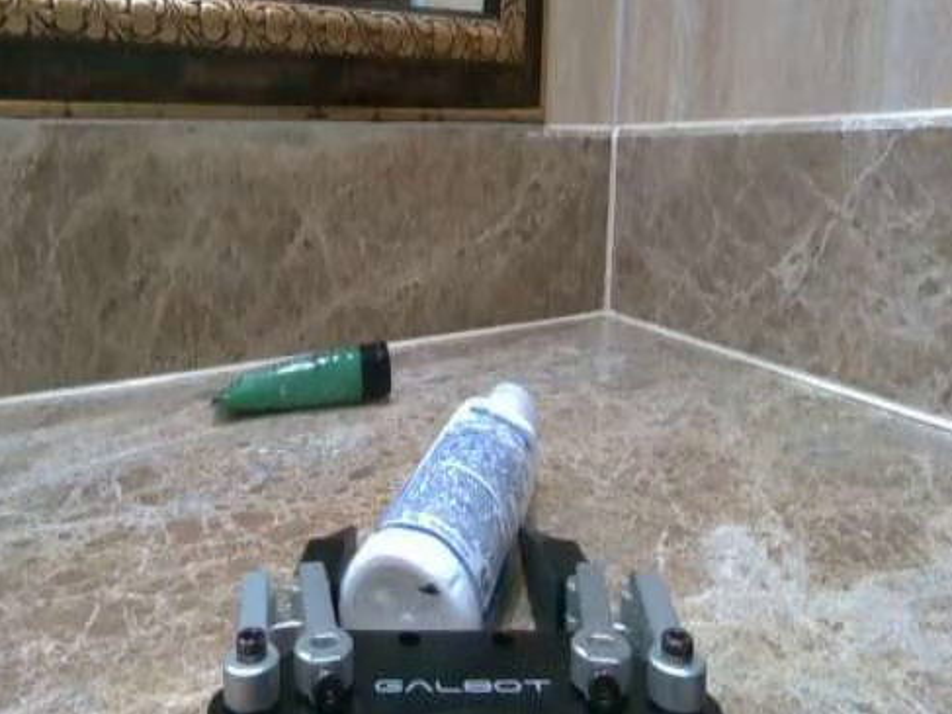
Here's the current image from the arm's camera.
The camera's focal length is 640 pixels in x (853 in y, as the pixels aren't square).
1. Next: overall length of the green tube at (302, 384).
9.8 centimetres.
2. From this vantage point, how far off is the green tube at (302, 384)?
36.1 centimetres.
